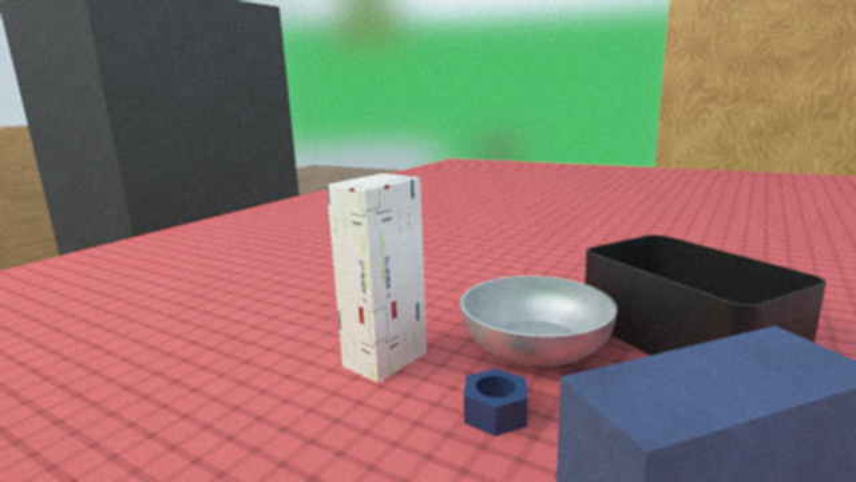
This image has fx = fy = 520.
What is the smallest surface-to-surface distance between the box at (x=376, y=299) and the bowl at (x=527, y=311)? 22 millimetres
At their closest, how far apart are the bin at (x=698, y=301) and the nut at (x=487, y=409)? 100 millimetres
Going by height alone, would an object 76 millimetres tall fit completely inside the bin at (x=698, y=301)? no
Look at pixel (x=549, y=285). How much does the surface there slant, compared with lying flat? 82°
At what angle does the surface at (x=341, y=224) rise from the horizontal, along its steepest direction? 90°
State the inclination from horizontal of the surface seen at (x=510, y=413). 90°
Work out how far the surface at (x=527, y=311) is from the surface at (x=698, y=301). 114 millimetres
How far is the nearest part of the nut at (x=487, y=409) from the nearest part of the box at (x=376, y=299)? 53 millimetres
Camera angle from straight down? 74°
